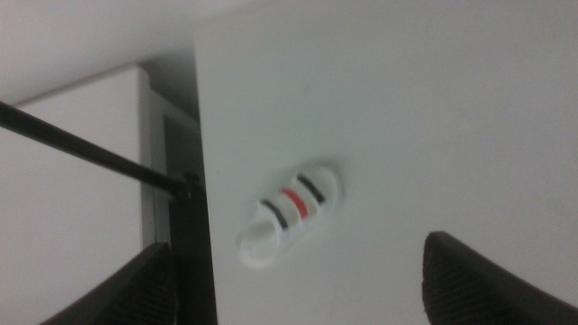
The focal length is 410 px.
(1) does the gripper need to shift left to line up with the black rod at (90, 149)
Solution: yes
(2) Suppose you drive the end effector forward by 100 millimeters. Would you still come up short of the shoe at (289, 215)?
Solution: yes
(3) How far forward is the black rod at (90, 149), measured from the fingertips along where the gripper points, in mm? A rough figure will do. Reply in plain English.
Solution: Only counting the approach direction, the black rod at (90, 149) is forward of the fingertip plane by 275 millimeters.
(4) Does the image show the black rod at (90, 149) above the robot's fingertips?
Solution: Yes.
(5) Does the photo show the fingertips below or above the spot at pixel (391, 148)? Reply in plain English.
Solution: The fingertips appear below the spot at pixel (391, 148) in the photo.
